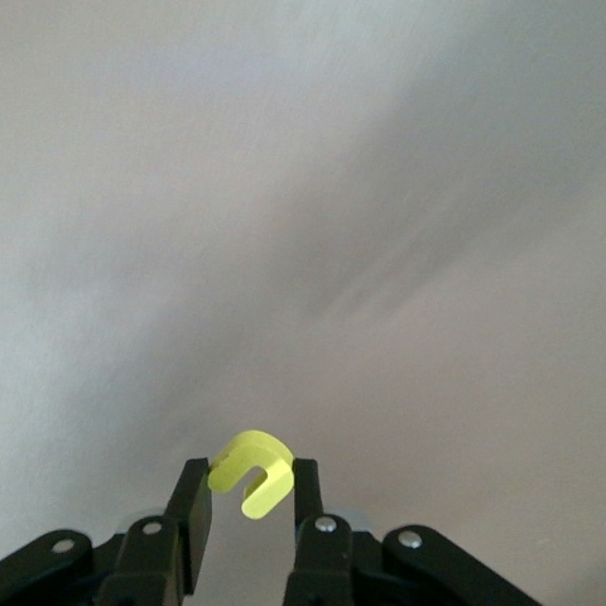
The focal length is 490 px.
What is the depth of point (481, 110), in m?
0.22
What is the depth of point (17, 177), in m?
0.22
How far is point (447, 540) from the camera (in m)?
0.11
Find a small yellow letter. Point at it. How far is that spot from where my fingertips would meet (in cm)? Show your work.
Where the fingertips would meet: at (250, 482), depth ~ 16.4 cm
Small yellow letter: at (251, 463), depth ~ 14.9 cm
Ahead = object depth - fingertip depth = 14.9 - 16.4 = -1.5 cm
Right of the fingertips ~ 0.1 cm
Down from the fingertips ~ -1.1 cm
Distance = sqrt(ahead**2 + right**2 + down**2) = sqrt((-1.5)**2 + 0.1**2 + (-1.1)**2) = 1.9 cm
